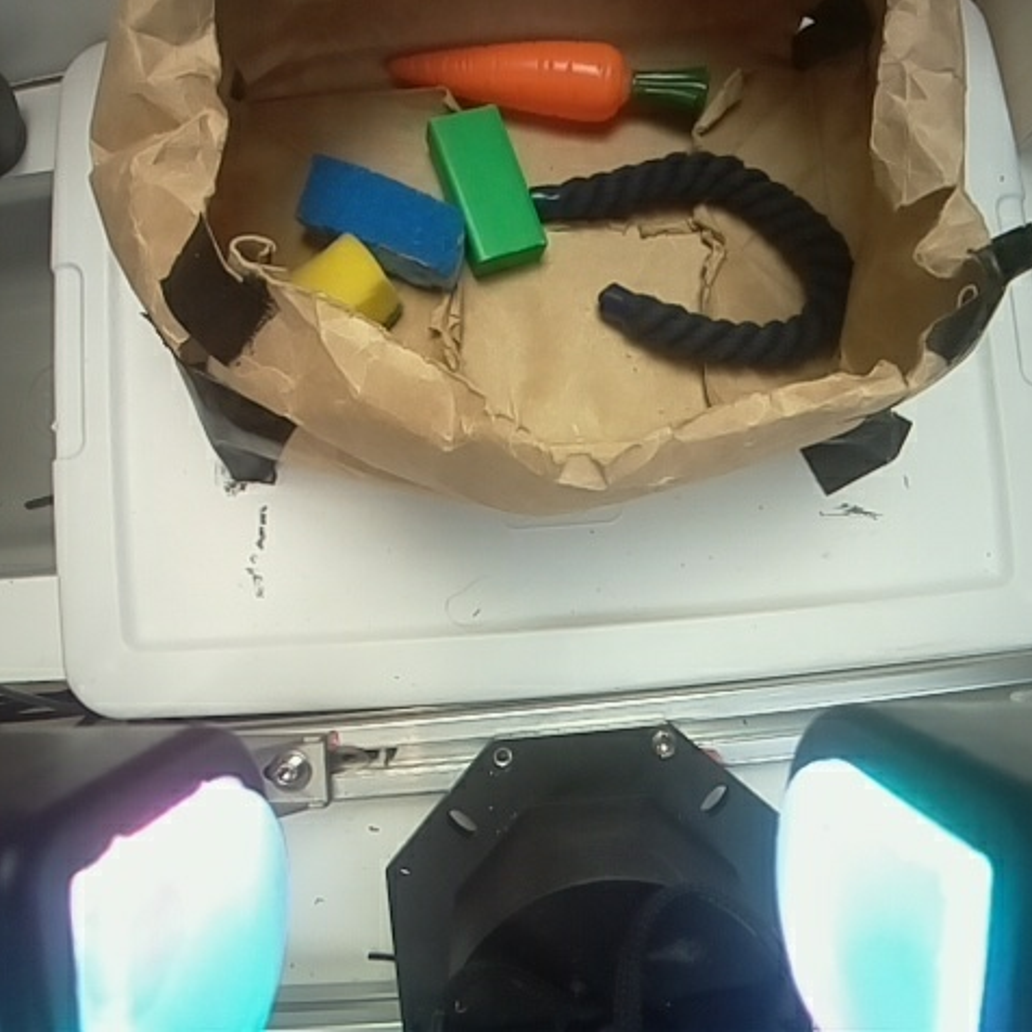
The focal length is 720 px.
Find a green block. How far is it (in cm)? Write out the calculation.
Location: (486, 187)
Endpoints: (457, 110), (514, 267)
Size in the image = √((514 − 457)² + (267 − 110)²) = 167 px
Real size ≈ 6.7 cm
Depth = focal length × real size / size in the image = 720 × 6.7 / 167 = 28.9 cm
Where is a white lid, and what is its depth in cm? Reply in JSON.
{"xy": [558, 577], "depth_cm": 28.6}
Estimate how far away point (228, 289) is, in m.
0.18
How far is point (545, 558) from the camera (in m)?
0.29
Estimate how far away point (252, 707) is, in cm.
28.5
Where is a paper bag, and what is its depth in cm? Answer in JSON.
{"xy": [493, 436], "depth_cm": 17.8}
